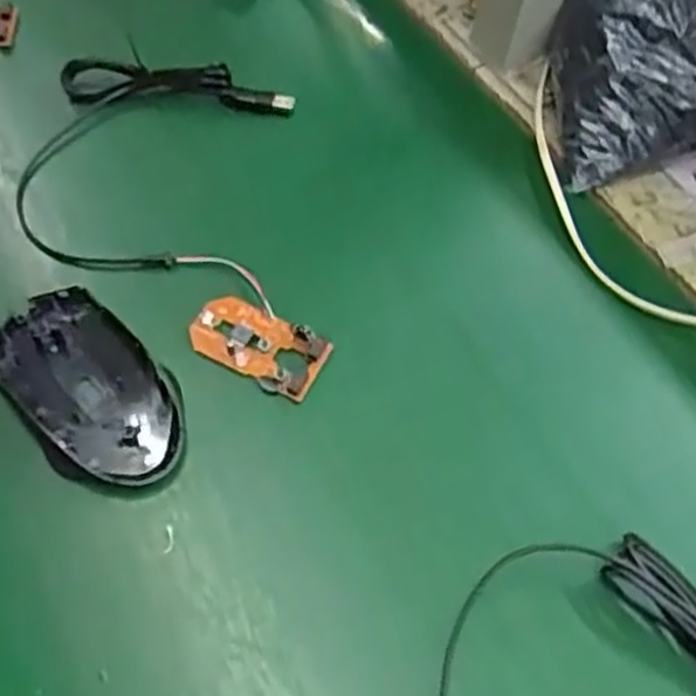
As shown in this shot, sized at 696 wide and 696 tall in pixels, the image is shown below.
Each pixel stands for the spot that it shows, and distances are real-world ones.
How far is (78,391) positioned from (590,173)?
31.1cm

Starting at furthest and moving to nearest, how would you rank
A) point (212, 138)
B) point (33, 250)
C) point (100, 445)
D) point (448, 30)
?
point (448, 30), point (212, 138), point (33, 250), point (100, 445)

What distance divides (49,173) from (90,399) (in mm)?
153

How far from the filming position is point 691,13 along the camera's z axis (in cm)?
47.6

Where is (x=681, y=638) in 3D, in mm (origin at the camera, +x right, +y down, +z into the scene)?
(141, 121, 376)

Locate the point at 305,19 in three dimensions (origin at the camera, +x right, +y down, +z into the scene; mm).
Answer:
(-31, -243, 605)

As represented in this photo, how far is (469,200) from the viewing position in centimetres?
48.5

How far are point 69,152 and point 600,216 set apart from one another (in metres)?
0.316

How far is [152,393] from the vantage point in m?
0.418

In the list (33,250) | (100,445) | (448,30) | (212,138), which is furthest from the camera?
(448,30)

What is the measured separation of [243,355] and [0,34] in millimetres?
289

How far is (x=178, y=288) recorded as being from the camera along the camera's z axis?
1.533 ft

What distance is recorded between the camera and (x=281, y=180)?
489 millimetres

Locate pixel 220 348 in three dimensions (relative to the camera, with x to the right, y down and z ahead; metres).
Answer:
(-0.064, -0.001, 0.431)

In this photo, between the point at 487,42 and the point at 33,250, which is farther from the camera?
the point at 487,42

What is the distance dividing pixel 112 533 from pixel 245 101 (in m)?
0.265

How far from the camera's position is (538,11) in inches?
19.76

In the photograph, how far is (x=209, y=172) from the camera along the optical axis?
487mm

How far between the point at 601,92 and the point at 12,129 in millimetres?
354

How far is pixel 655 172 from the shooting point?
19.86 inches

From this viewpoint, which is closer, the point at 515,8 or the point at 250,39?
the point at 515,8

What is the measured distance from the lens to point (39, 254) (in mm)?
451
